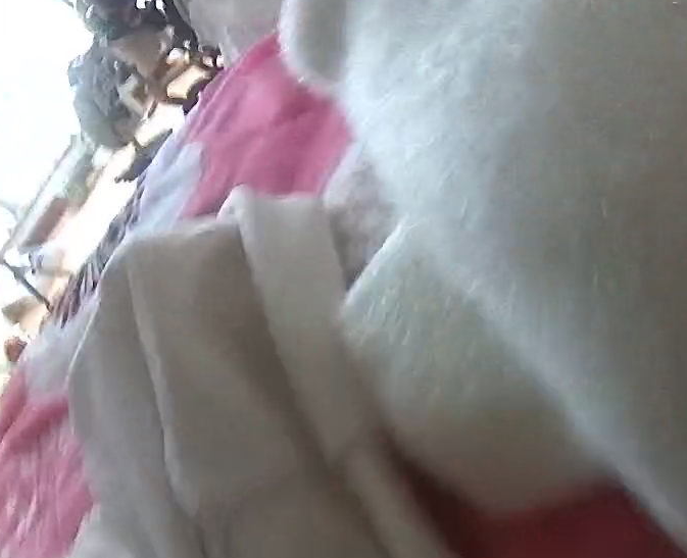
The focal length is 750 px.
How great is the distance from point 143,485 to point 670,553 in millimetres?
157

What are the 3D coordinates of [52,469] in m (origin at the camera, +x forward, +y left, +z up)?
(0.375, 0.157, -0.093)

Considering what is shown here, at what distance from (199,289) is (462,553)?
0.116m

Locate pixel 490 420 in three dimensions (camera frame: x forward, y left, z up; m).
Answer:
(0.147, -0.029, -0.028)

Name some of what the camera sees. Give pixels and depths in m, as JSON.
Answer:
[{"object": "folded white garment", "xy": [249, 423], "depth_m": 0.207}]

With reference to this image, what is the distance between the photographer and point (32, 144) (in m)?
2.844

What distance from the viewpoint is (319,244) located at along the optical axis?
0.731 ft

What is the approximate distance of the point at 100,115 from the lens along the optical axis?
6.683 ft

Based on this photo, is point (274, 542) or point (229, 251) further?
point (229, 251)

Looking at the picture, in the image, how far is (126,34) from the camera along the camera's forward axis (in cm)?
185.8

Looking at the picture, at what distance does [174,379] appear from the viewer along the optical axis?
21.9 centimetres

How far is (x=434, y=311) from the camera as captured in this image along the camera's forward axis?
151 millimetres

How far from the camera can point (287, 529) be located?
191 mm

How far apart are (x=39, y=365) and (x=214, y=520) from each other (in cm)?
31.6

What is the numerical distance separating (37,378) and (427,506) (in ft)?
1.180

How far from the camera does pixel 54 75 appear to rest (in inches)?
108.81
